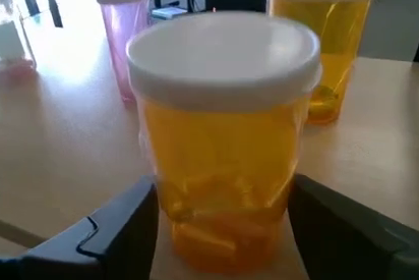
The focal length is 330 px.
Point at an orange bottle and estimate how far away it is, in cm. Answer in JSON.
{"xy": [226, 152], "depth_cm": 7.5}
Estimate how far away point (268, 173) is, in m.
0.08
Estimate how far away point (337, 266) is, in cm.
7.5
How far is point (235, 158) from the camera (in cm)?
7.7
